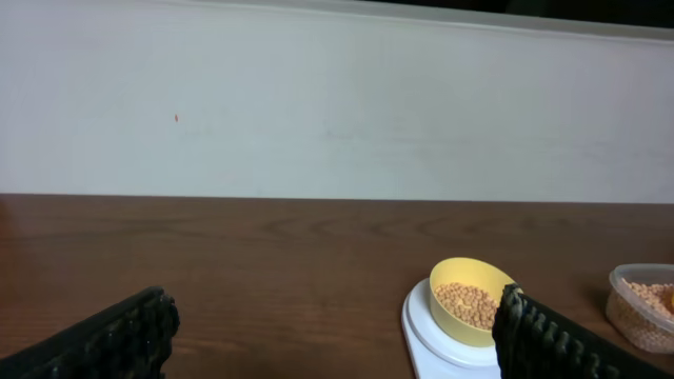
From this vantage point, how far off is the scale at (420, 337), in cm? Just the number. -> 41.7
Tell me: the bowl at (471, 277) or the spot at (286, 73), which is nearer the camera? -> bowl at (471, 277)
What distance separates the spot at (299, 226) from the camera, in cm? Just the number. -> 63.9
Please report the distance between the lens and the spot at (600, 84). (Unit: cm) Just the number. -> 67.2
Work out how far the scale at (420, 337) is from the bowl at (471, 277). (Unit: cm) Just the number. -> 11.5
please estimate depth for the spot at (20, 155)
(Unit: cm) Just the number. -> 61.9
